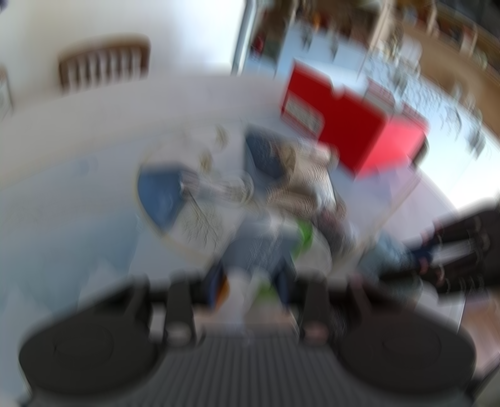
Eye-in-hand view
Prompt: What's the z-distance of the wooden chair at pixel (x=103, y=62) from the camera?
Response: 31.4 inches.

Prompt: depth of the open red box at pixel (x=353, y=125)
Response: 12.2 inches.

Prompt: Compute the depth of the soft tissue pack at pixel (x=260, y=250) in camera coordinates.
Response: 5.1 inches.

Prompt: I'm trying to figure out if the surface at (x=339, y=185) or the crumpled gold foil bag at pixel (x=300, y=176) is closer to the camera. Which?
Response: The crumpled gold foil bag at pixel (x=300, y=176).

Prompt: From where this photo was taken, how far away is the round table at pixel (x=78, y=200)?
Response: 7.9 inches.

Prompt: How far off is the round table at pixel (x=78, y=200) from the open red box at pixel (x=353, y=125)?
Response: 14.8 inches.

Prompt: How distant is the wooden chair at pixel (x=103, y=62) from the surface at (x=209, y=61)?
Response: 24.5 inches.

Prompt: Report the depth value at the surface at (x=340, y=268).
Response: 8.5 inches.

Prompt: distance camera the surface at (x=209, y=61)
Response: 46.2 inches.

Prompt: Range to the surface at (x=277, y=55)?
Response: 91.8 inches.

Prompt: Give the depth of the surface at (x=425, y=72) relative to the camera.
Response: 54.2 inches.

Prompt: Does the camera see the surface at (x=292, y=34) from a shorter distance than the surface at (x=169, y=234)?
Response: No.

